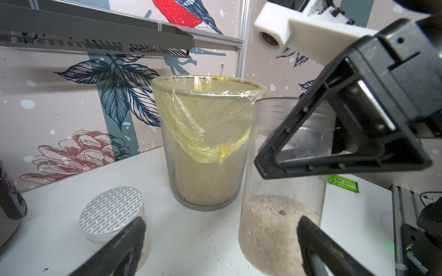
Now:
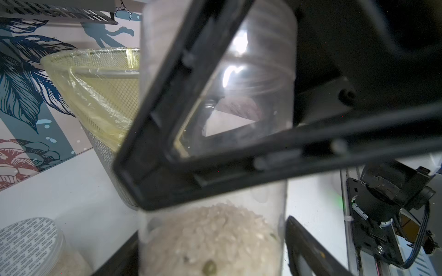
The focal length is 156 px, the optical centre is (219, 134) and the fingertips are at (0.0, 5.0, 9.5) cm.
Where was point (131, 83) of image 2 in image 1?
[208, 101]
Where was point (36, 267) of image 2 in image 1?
[132, 218]
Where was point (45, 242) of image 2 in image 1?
[135, 203]
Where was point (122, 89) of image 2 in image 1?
[201, 105]
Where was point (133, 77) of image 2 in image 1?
[210, 98]
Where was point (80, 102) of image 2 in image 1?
[173, 111]
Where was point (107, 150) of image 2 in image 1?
[174, 150]
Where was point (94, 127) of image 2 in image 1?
[173, 130]
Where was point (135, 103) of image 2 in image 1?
[207, 116]
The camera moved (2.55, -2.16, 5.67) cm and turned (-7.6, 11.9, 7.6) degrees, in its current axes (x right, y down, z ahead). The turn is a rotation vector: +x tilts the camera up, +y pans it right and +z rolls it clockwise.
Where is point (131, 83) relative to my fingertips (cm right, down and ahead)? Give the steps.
Match in image 1: (208, 101)
Lens distortion: small
Corrected for the turn = (208, 101) rotated by (7.6, -11.9, -7.6) degrees = (167, 81)
Disparity in x = 167 - 131 = 36 px
Pixels from centre = 167 - 219 = -52 px
Depth = (focal length * move right - pixels from centre * move ahead) / disparity = (156 * 2.55 - (-52) * 5.67) / 36 = (397.8 - (-294.84)) / 36 = 692.64 / 36 = 19.2 cm
Right of the camera ≈ -10.9 cm
Down from the camera ≈ -6.0 cm
From the fingertips = (right, down, depth) - fingertips = (-10.9, -6.0, 19.2) - (0.0, 5.0, 9.5) = (-10.9, -11.0, 9.7) cm
Between the fingers? no
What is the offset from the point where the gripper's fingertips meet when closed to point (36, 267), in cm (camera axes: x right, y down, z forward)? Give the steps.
Match in image 1: (132, 218)
Lens distortion: small
Corrected for the turn = (132, 218) rotated by (7.6, -11.9, -7.6) degrees = (104, 216)
Disparity in x = 104 - 36 = 68 px
Pixels from centre = 104 - 219 = -115 px
Depth = (focal length * move right - pixels from centre * move ahead) / disparity = (156 * 2.55 - (-115) * 5.67) / 68 = (397.8 - (-652.05)) / 68 = 1049.85 / 68 = 15.4 cm
Right of the camera ≈ -18.2 cm
Down from the camera ≈ 12.4 cm
From the fingertips = (right, down, depth) - fingertips = (-18.2, 12.4, 15.4) - (0.0, 5.0, 9.5) = (-18.2, 7.4, 5.9) cm
Between the fingers? no
